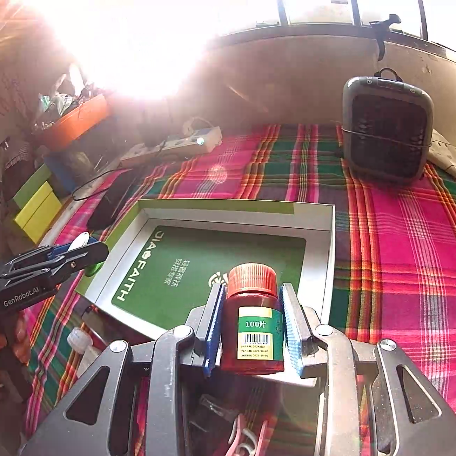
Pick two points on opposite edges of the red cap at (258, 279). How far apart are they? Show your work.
Real size ≈ 2.5 cm
Edges: (228, 280), (276, 279)
Size in the image = √((276 - 228)² + (280 - 279)²) = 48 px
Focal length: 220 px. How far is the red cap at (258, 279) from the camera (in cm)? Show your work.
Depth = focal length × real size / size in the image = 220 × 2.5 / 48 = 11.5 cm
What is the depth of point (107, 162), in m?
0.53
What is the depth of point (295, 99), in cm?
36.6
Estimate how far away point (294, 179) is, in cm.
27.7
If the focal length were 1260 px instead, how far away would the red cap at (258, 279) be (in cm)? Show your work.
Depth = focal length × real size / size in the image = 1260 × 2.5 / 48 = 65.6 cm
